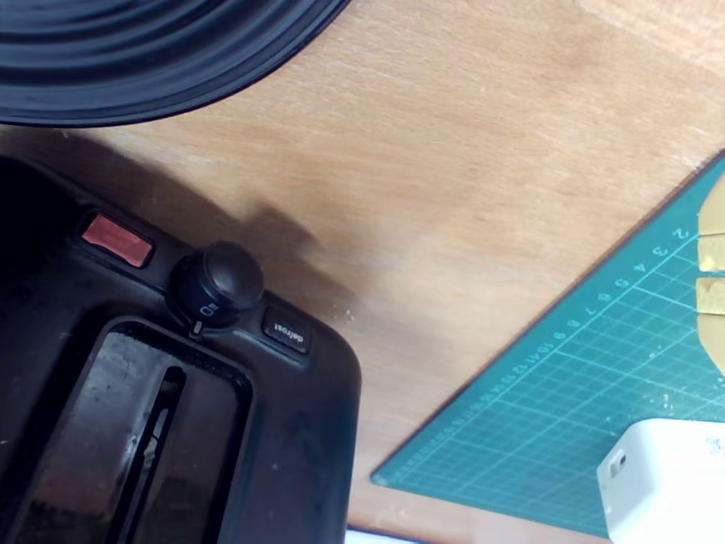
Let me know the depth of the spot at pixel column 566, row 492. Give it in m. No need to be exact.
about 0.54 m
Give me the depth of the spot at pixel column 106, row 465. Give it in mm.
about 220 mm
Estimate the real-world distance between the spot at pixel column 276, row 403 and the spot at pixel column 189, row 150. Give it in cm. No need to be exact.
about 14 cm
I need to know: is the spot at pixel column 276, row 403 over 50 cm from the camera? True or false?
false
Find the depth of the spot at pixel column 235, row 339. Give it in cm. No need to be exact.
about 28 cm
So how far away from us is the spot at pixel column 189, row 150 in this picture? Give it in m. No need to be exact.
about 0.30 m
